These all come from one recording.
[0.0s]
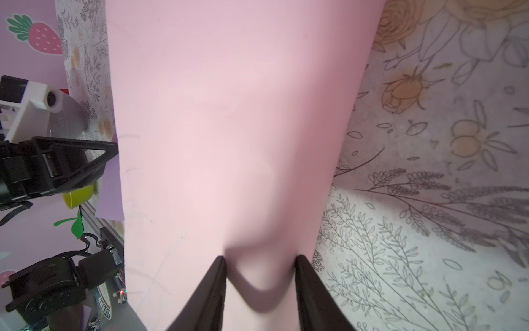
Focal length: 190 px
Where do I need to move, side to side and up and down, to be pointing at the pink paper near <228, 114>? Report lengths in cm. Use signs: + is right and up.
[-1.3, 6.8]
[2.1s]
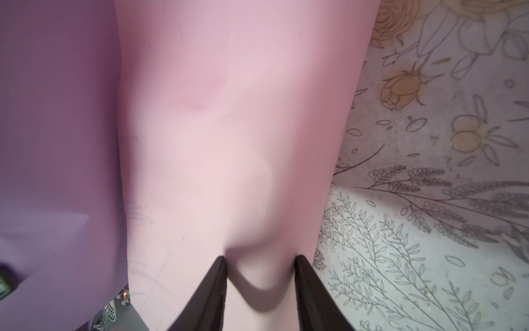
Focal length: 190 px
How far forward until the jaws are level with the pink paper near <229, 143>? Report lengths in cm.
1.1
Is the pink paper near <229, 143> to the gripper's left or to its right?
left
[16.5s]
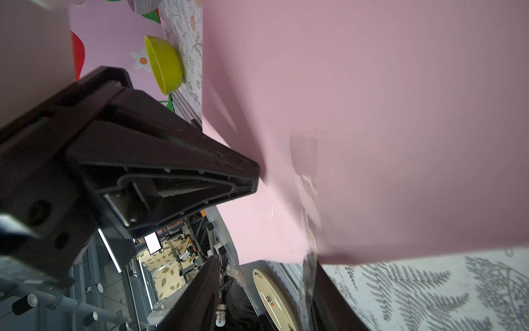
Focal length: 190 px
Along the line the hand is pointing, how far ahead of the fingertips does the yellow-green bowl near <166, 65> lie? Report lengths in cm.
36.5
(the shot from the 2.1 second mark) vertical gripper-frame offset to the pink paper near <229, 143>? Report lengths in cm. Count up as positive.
5.9
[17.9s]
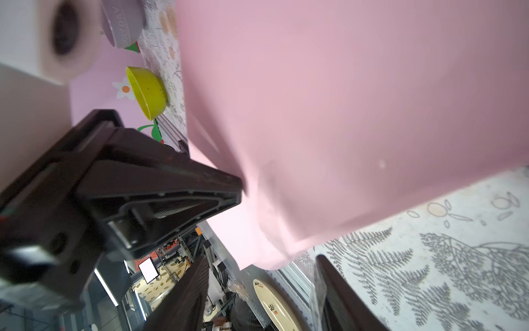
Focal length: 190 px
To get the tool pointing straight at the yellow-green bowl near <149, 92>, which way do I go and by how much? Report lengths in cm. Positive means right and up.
[-23.7, 3.2]
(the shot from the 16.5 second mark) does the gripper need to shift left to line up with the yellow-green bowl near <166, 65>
yes
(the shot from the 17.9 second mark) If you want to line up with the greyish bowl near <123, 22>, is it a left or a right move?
left
